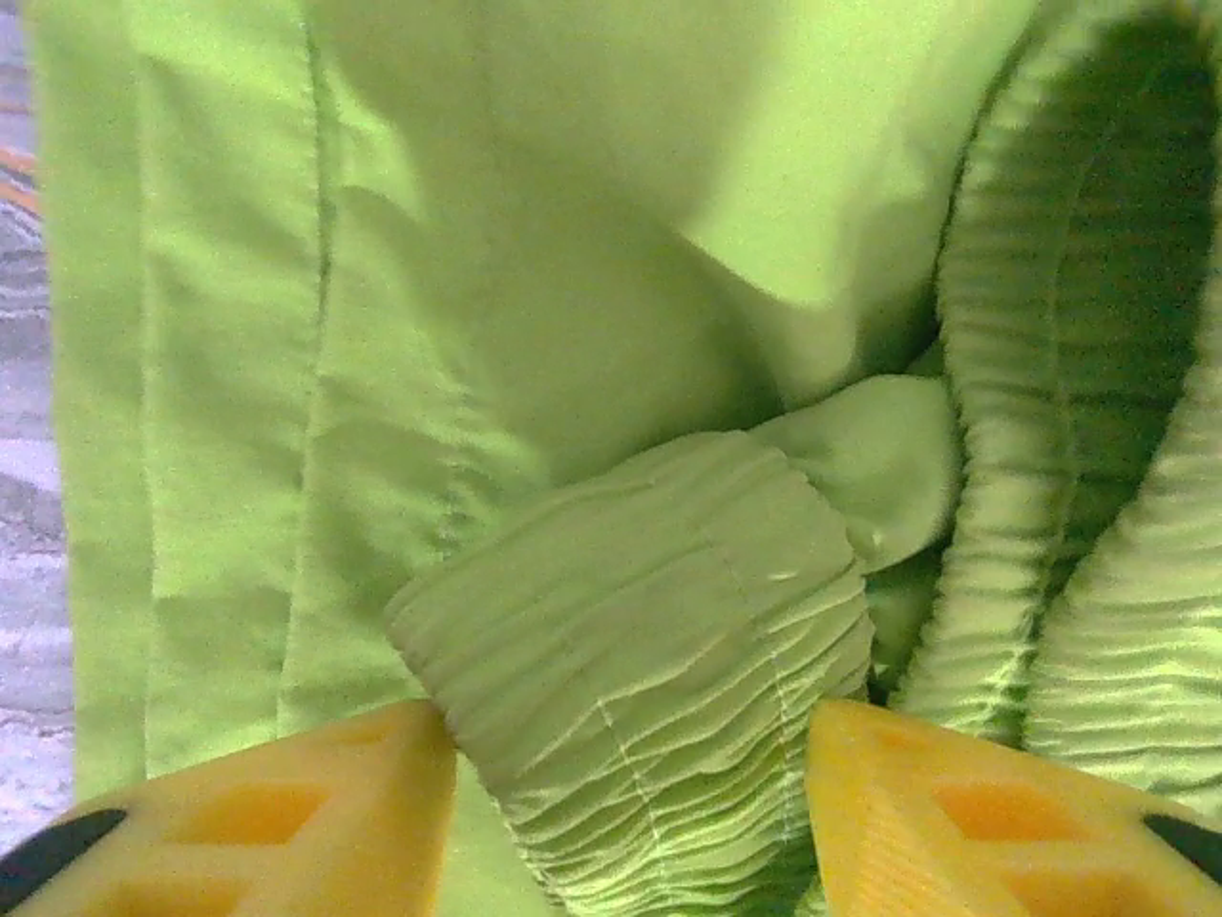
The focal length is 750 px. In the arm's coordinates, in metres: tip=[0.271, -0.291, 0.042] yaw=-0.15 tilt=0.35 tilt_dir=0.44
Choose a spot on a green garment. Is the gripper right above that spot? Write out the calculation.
Green garment: pixel (440, 291)
Where the gripper would land: (630, 741)
Gap right in the picture ≈ -0.018 m
Gap up in the picture ≈ 0.054 m
Picture right, in the arm's axes = (cos(yaw), sin(yaw)) = (cos(-0.15), sin(-0.15)) = (0.989, -0.149)
Picture up, in the arm's axes = (-sin(yaw), cos(yaw)) = (0.149, 0.989)
Move = gap right × picture right + gap up × picture up = -0.018 × (0.989, -0.149) + 0.054 × (0.149, 0.989) = (-0.010, 0.056) m
Target = tip + move = (0.271, -0.291) + (-0.010, 0.056) = (0.261, -0.235) m
Distance to move = √((-0.010)² + 0.056²) = 0.057 m
Lined up (within 0.02 m)? 0.057 ≥ 0.02, so no
